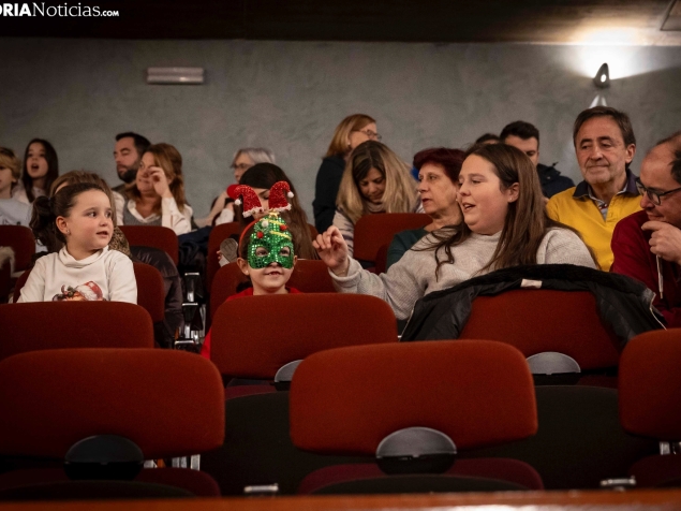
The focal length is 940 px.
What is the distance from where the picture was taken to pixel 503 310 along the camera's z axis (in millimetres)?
2302

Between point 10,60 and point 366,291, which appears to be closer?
point 366,291

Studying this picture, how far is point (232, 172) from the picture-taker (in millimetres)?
7042

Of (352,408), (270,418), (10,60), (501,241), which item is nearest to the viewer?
(352,408)

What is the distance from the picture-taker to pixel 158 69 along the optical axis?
695 centimetres

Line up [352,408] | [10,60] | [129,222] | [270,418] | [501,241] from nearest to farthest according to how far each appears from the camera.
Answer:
[352,408] < [270,418] < [501,241] < [129,222] < [10,60]

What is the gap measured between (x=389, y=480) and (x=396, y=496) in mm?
602

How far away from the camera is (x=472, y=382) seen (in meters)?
1.73

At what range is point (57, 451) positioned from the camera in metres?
1.77

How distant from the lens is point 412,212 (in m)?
4.61

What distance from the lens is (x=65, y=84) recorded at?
698cm

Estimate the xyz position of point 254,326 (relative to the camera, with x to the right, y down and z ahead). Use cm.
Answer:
(-21, 17, 229)

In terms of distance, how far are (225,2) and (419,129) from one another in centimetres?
170

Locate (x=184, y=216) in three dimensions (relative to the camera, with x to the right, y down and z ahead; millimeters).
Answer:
(-810, -204, 4928)

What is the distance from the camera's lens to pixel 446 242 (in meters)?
2.94

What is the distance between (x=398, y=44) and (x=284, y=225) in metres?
4.35

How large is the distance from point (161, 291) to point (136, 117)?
401 cm

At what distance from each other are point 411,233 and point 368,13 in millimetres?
3503

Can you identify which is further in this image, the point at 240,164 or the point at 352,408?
the point at 240,164

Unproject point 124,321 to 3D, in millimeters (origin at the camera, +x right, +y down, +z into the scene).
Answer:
(-540, 165, 2374)

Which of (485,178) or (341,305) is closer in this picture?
(341,305)

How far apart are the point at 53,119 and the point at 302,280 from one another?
14.3 ft

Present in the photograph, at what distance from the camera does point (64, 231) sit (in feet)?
11.0
